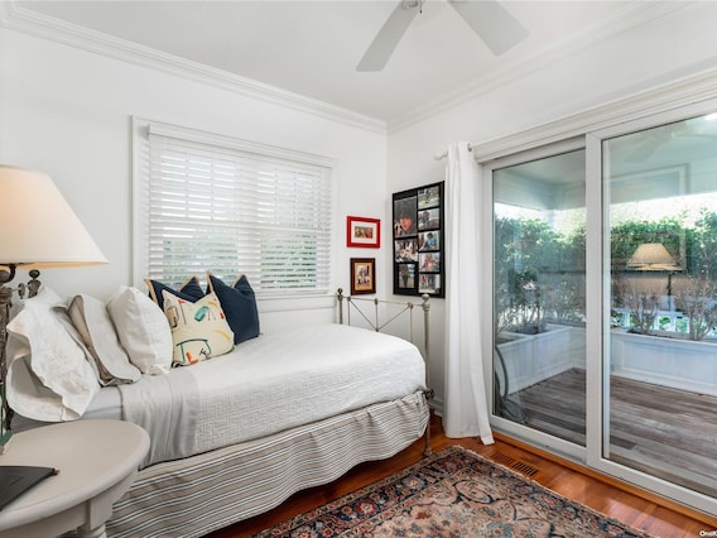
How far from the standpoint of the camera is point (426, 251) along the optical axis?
3216 mm

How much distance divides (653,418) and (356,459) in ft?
5.44

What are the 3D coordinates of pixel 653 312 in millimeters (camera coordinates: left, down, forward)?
(-1603, 238, 2102)

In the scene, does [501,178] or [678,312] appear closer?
[678,312]

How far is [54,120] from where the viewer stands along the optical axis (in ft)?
6.75

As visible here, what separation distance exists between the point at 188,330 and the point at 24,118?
58.8 inches

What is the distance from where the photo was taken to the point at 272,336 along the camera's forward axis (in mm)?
2574

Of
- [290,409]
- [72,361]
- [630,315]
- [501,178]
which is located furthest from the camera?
[501,178]

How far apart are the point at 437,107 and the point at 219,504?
10.1ft

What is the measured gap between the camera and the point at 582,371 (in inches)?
94.1

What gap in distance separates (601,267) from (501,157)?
1032 millimetres

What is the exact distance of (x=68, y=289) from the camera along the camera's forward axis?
2.09 m

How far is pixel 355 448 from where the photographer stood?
81.1 inches

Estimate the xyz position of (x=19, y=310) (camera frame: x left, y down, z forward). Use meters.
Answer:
(1.29, 0.16, 1.35)

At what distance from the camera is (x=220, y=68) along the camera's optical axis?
2551 millimetres

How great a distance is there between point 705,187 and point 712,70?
542 millimetres

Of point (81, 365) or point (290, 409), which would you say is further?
point (290, 409)

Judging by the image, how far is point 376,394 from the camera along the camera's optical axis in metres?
2.18

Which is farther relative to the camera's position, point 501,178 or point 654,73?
point 501,178

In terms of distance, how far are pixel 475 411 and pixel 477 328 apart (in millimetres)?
600

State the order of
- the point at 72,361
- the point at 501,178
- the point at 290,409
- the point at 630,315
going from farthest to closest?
the point at 501,178
the point at 630,315
the point at 290,409
the point at 72,361

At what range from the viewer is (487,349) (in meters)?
2.90

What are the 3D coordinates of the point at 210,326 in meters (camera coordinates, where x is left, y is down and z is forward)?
(0.87, 0.33, 2.11)
